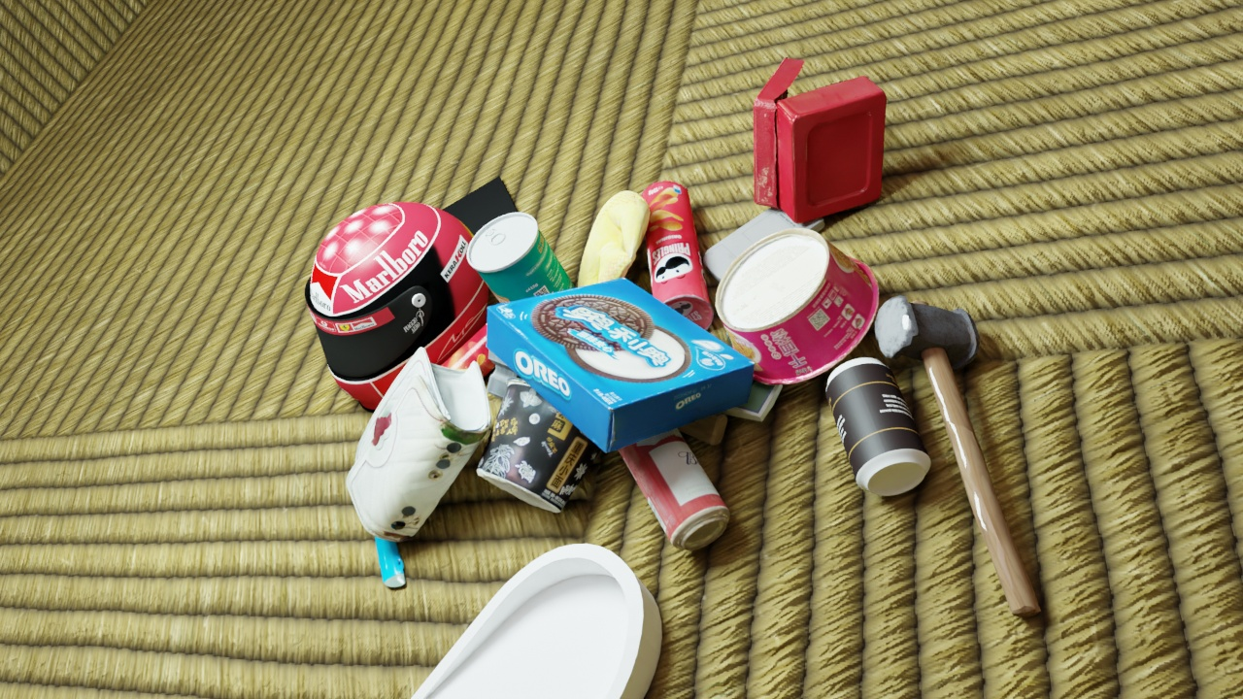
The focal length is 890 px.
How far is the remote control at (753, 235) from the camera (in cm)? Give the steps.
Opposite edges: (711, 274), (822, 219)
Actual size across the view ~ 15.8 cm
Apparent size = sqrt((822 - 711)**2 + (274 - 219)**2) = 124 px
Depth = focal length * actual size / apparent size = 890 * 15.8 / 124 = 113.4 cm
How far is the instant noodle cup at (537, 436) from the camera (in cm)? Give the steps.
Opposite edges: (497, 394), (595, 457)
Actual size across the view ~ 13.1 cm
Apparent size = sqrt((595 - 497)**2 + (457 - 394)**2) = 117 px
Depth = focal length * actual size / apparent size = 890 * 13.1 / 117 = 99.6 cm
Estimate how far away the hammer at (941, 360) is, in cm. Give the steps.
Opposite edges: (886, 300), (1040, 608)
Actual size across the view ~ 32.3 cm
Apparent size = sqrt((1040 - 886)**2 + (608 - 300)**2) = 344 px
Depth = focal length * actual size / apparent size = 890 * 32.3 / 344 = 83.6 cm
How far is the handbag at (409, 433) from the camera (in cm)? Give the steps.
Opposite edges: (476, 366), (368, 532)
Actual size across the view ~ 23.1 cm
Apparent size = sqrt((476 - 368)**2 + (532 - 366)**2) = 198 px
Depth = focal length * actual size / apparent size = 890 * 23.1 / 198 = 103.8 cm
